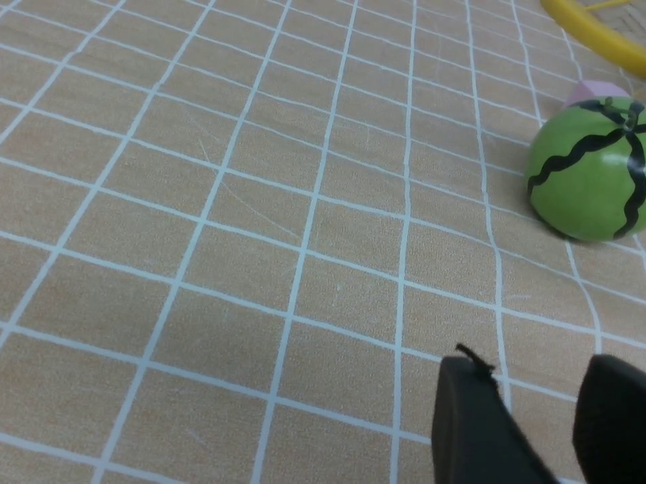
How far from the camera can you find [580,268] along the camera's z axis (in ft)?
1.080

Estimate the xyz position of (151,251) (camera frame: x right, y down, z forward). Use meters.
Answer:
(-0.070, 0.004, 0.247)

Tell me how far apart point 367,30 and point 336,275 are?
0.248 metres

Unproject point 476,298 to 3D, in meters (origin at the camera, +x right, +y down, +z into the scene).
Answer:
(0.072, 0.026, 0.288)

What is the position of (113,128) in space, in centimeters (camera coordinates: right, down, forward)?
(-10.1, -5.5, 29.1)

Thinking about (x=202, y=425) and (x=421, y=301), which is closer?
(x=202, y=425)

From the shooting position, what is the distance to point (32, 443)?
182 mm

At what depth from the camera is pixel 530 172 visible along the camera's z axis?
1.104 feet

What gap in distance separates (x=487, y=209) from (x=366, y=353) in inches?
5.33

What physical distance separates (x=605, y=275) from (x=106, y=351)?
0.257 meters

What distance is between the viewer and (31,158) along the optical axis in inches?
10.30

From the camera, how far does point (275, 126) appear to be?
332mm

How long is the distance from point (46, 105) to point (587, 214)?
273mm

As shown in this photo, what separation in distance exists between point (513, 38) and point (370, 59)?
167 millimetres

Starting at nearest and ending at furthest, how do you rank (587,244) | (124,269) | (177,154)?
(124,269)
(177,154)
(587,244)

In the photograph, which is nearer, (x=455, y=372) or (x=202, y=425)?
(x=455, y=372)

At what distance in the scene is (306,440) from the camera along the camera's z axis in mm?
212

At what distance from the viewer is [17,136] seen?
10.55 inches

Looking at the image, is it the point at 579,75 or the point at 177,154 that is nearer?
the point at 177,154

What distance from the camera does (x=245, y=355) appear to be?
0.746ft

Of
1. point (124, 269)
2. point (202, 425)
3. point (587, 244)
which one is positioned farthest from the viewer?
point (587, 244)

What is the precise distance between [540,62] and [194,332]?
397 mm

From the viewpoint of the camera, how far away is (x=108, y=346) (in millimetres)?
212
